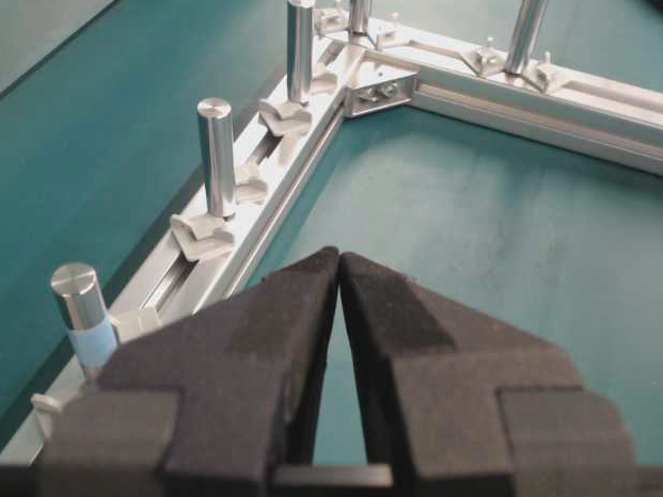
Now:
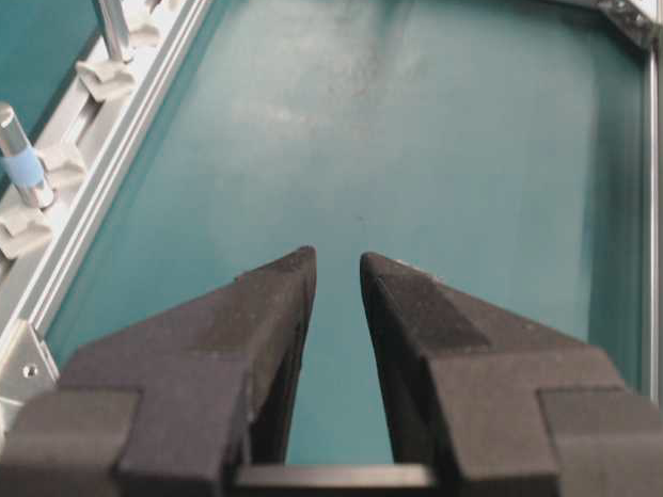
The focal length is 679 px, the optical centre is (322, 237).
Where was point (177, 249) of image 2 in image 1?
hidden
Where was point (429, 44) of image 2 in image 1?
[563, 225]
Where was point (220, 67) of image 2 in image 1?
[326, 228]
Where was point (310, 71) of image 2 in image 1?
[427, 243]
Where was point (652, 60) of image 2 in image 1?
out of view
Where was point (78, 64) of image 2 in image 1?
[176, 211]
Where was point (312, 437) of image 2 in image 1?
out of view
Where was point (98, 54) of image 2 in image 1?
[199, 202]
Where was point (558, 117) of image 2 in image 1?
out of view
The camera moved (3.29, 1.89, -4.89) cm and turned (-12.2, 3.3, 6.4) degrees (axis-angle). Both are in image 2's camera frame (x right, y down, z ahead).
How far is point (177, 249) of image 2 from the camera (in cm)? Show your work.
Match in image 1: hidden, so can't triangulate
Depth by eye ≈ 29.2 cm
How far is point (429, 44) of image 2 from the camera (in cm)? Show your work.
Match in image 1: (563, 225)
Lens distortion: small
Corrected for the turn = (563, 225) rotated by (12.2, -3.3, -6.4) degrees = (515, 54)
Disparity in x = 515 − 429 = 86 px
Pixels from centre = 515 − 322 = 193 px
Depth = (focal length × move right − pixels from centre × move ahead) / disparity = (679 × 3.29 − 193 × (-4.89)) / 86 = (2233.91 − (-943.77)) / 86 = 3177.68 / 86 = 36.9 cm
